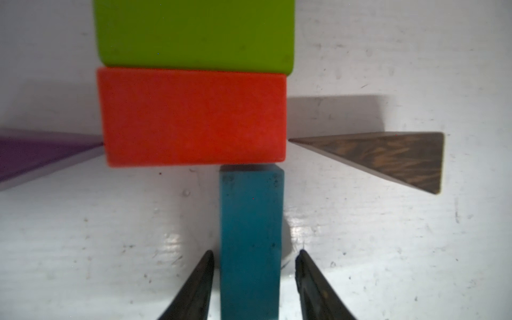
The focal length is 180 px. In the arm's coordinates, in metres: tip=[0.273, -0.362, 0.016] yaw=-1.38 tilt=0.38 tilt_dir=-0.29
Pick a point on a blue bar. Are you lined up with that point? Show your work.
Blue bar: at (250, 221)
Where the gripper would land: (255, 258)
Error right in the picture ≈ -0.004 m
Error up in the picture ≈ 0.026 m
Picture right, in the arm's axes = (cos(yaw), sin(yaw)) = (cos(-1.38), sin(-1.38)) = (0.190, -0.982)
Picture up, in the arm's axes = (-sin(yaw), cos(yaw)) = (0.982, 0.190)
Move = error right × picture right + error up × picture up = -0.004 × (0.190, -0.982) + 0.026 × (0.982, 0.190) = (0.025, 0.009) m
Goal = tip + move = (0.273, -0.362) + (0.025, 0.009) = (0.298, -0.353) m
Length of the move = √(0.025² + 0.009²) = 0.027 m
Lined up (within 0.02 m)? 0.027 ≥ 0.02, so no
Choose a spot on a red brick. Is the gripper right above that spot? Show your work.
Red brick: at (191, 116)
Where the gripper would land: (255, 258)
Error right in the picture ≈ -0.026 m
Error up in the picture ≈ 0.067 m
Picture right, in the arm's axes = (cos(yaw), sin(yaw)) = (cos(-1.38), sin(-1.38)) = (0.190, -0.982)
Picture up, in the arm's axes = (-sin(yaw), cos(yaw)) = (0.982, 0.190)
Move = error right × picture right + error up × picture up = -0.026 × (0.190, -0.982) + 0.067 × (0.982, 0.190) = (0.061, 0.038) m
Goal = tip + move = (0.273, -0.362) + (0.061, 0.038) = (0.334, -0.324) m
Length of the move = √(0.061² + 0.038²) = 0.072 m
Lined up (within 0.02 m)? 0.072 ≥ 0.02, so no
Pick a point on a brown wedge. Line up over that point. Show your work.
Brown wedge: at (388, 158)
Where the gripper would land: (255, 258)
Error right in the picture ≈ 0.050 m
Error up in the picture ≈ 0.052 m
Picture right, in the arm's axes = (cos(yaw), sin(yaw)) = (cos(-1.38), sin(-1.38)) = (0.190, -0.982)
Picture up, in the arm's axes = (-sin(yaw), cos(yaw)) = (0.982, 0.190)
Move = error right × picture right + error up × picture up = 0.050 × (0.190, -0.982) + 0.052 × (0.982, 0.190) = (0.061, -0.039) m
Goal = tip + move = (0.273, -0.362) + (0.061, -0.039) = (0.334, -0.401) m
Length of the move = √(0.061² + (-0.039)²) = 0.072 m
Lined up to begin with (within 0.02 m)? 0.072 ≥ 0.02, so no
